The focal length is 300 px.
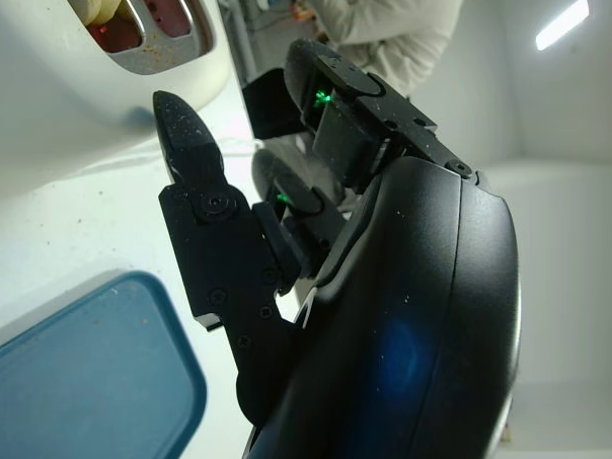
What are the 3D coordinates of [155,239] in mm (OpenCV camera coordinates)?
(-148, 10, 297)

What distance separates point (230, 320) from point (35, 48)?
82mm

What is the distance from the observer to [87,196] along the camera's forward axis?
9.41 inches

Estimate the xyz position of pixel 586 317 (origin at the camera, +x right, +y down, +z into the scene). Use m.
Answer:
(2.567, 0.808, 2.777)

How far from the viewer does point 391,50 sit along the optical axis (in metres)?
1.100

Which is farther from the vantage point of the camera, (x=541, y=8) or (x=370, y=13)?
(x=541, y=8)

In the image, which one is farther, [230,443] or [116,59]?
[230,443]

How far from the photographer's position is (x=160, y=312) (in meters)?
0.281

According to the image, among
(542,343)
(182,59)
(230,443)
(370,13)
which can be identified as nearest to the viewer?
(182,59)

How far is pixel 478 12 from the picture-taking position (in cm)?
284.1

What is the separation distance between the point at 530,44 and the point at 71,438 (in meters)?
3.791

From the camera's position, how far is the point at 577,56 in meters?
2.484

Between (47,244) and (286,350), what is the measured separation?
0.221 metres

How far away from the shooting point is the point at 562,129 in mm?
2739

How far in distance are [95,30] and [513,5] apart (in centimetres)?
380.8

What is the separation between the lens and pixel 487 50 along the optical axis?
2.887 m

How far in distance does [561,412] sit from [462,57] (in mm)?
3507

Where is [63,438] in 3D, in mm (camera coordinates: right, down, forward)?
(-157, 135, 190)

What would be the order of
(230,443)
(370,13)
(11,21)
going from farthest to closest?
(370,13), (230,443), (11,21)

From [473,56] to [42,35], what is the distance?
3.689 meters

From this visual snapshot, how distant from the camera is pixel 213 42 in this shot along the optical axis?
0.150m

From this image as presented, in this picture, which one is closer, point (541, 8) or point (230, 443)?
point (230, 443)

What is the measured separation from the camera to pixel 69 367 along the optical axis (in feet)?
0.664
